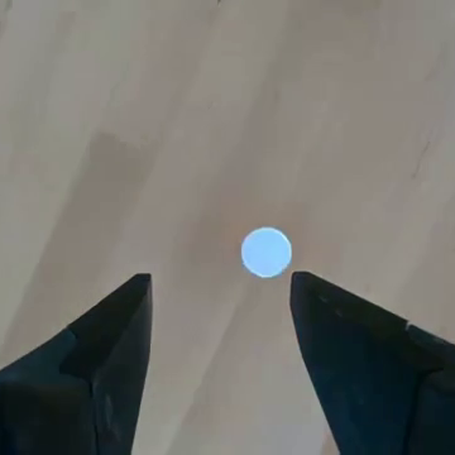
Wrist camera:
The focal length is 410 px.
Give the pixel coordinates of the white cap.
column 266, row 250

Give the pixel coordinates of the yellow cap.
There isn't a yellow cap in this view.

